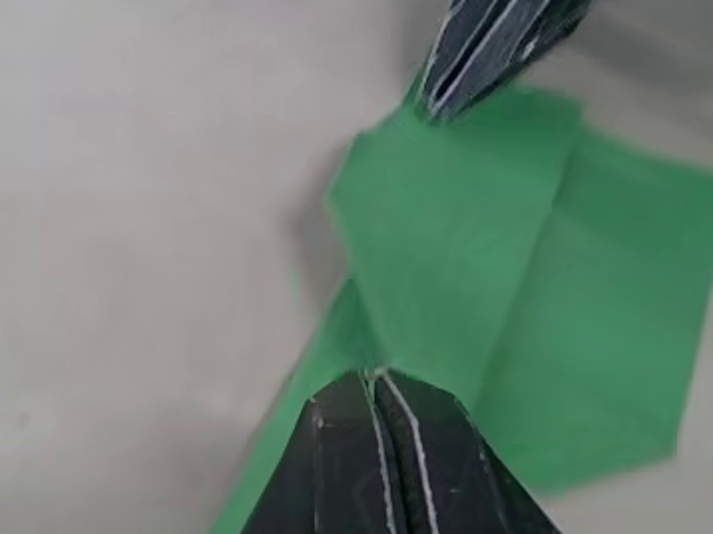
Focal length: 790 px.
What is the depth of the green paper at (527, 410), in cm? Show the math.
True size ≈ 7.0 cm
Edges: (319, 331), (655, 459)
Size in pixels = √((655 - 319)² + (459 - 331)²) = 360 px
Depth = focal length × true size / size in pixels = 790 × 7.0 / 360 = 15.4 cm
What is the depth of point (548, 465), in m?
0.146
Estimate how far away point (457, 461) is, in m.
0.071
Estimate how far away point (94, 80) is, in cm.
16.8
